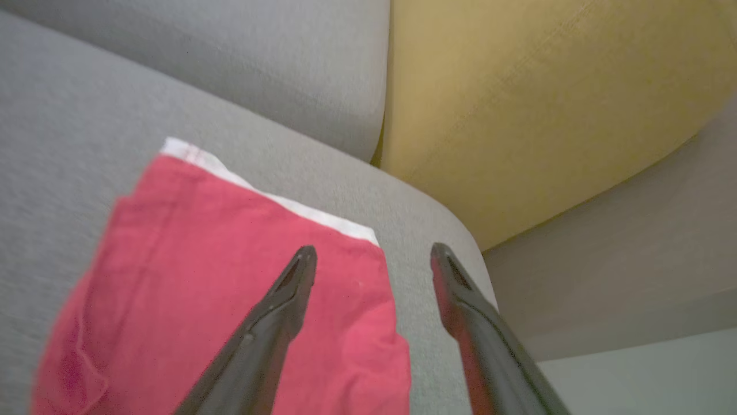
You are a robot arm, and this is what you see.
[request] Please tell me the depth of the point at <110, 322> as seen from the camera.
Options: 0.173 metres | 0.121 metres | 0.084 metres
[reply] 0.121 metres
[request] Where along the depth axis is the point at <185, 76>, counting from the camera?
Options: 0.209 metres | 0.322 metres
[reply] 0.322 metres
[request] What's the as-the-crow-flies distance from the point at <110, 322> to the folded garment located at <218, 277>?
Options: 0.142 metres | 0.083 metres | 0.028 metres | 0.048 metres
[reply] 0.048 metres
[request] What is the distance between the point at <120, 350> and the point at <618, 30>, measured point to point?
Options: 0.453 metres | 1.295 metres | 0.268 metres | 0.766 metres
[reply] 0.453 metres
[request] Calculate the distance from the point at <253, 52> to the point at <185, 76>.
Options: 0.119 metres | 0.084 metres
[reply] 0.084 metres
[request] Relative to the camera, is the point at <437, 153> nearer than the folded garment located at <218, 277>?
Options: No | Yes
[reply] No
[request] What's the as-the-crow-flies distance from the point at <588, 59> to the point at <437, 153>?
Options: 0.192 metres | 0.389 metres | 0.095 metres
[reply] 0.192 metres
